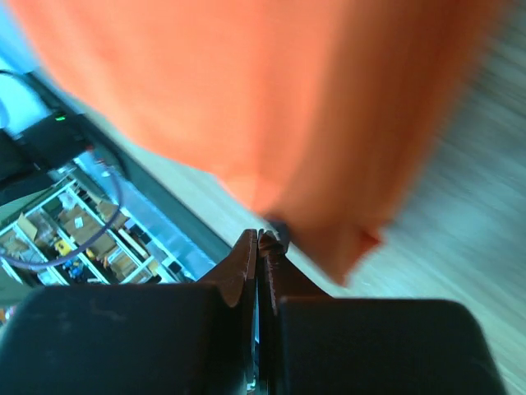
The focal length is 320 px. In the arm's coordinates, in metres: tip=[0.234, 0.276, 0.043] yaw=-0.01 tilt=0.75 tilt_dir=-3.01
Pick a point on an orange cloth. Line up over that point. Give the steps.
Orange cloth: pixel (313, 103)
Going straight down, the gripper lands at: (298, 198)
Offset right in the image ≈ 0.012 m
Offset up in the image ≈ 0.078 m
Image right, in the arm's axes = (cos(yaw), sin(yaw)) = (cos(-0.01), sin(-0.01)) = (1.000, -0.010)
Image up, in the arm's axes = (-sin(yaw), cos(yaw)) = (0.010, 1.000)
Move = offset right · image right + offset up · image up = 0.012 · (1.000, -0.010) + 0.078 · (0.010, 1.000) = (0.013, 0.078) m
Goal = tip + move = (0.234, 0.276) + (0.013, 0.078) = (0.247, 0.354) m
Length of the move = √(0.013² + 0.078²) = 0.079 m
Lined up to begin with (within 0.02 m)? 0.079 ≥ 0.02, so no
